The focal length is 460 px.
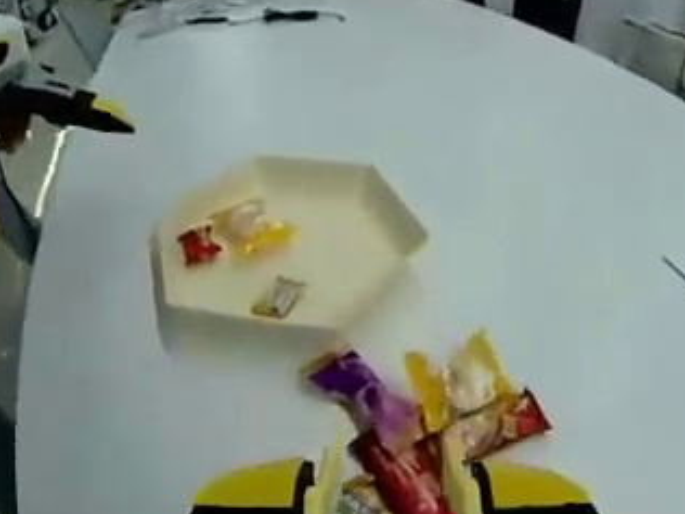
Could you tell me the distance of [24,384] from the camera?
0.900 feet

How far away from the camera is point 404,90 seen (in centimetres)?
67.2

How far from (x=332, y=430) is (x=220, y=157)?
35.5 centimetres

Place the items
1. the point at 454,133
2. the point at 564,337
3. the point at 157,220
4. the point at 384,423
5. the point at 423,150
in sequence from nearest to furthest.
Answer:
the point at 384,423, the point at 564,337, the point at 157,220, the point at 423,150, the point at 454,133

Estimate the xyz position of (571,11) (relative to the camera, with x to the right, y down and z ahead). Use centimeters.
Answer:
(130.1, -146.3, 217.1)

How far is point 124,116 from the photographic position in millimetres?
377

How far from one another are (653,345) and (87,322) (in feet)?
1.473

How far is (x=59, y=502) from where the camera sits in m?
0.213

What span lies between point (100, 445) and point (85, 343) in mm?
91

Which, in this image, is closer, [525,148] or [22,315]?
[22,315]

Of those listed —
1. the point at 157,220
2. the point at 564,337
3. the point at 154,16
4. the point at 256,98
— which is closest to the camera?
the point at 564,337

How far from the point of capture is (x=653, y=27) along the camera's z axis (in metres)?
1.822

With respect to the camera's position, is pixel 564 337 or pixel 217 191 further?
pixel 217 191

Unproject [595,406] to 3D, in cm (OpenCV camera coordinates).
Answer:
(16.7, 10.2, 26.2)

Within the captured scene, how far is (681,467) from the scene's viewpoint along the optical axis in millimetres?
217

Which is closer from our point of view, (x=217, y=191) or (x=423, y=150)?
(x=217, y=191)

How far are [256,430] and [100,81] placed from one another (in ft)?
2.590

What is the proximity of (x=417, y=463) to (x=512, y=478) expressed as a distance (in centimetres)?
15.3

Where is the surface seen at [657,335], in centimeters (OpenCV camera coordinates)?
(25.5, 6.4, 30.6)

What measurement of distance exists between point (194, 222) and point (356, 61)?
533mm

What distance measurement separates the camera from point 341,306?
0.327 metres

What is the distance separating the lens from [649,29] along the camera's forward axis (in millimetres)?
1817

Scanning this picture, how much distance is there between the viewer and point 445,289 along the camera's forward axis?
0.349 m
